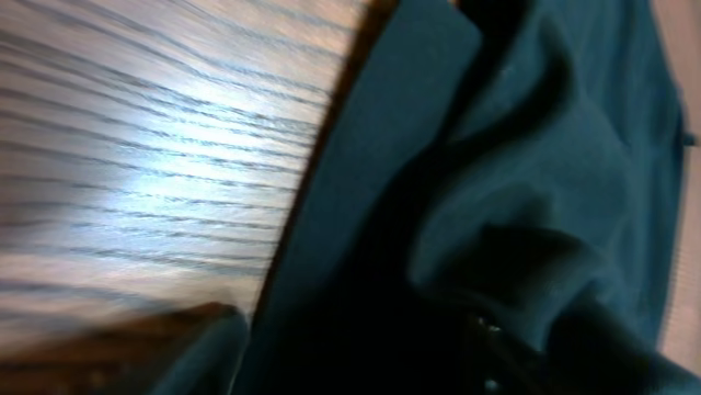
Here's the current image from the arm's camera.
[INFO] the dark fabric at (490, 203) fingertip range (metres): 0.083
